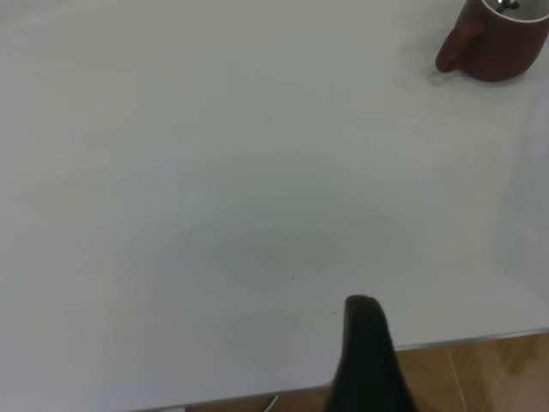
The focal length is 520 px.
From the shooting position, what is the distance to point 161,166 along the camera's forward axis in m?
0.55

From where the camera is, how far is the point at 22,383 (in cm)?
46.0

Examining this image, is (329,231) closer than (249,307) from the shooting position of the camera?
No

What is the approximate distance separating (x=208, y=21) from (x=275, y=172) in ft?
0.73

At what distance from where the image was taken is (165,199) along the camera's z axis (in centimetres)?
53.4

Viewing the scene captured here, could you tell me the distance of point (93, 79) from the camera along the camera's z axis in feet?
1.97

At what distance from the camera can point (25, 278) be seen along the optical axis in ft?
1.64

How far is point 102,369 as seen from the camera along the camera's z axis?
46.4 centimetres

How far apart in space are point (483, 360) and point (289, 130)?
112.0 centimetres

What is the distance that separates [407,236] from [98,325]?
0.989 feet

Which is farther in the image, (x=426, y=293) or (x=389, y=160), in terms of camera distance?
(x=389, y=160)

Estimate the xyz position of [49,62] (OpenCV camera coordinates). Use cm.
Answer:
(-26.7, -17.3, 61.2)

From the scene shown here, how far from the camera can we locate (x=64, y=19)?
2.101ft

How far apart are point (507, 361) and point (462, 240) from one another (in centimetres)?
107.5

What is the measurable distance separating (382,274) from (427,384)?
1030 millimetres

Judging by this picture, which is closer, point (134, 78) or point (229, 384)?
point (229, 384)

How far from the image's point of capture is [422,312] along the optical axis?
0.48 m

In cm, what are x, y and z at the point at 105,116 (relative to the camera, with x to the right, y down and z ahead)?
(-19.1, -10.5, 57.9)

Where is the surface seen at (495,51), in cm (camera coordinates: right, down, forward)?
(22.0, -16.5, 54.3)

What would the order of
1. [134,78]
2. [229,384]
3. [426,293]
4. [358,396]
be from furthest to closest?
[134,78]
[426,293]
[229,384]
[358,396]

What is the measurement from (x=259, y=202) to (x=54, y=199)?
20.7 cm

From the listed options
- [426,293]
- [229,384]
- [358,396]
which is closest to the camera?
[358,396]

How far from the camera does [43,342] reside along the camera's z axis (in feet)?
1.56
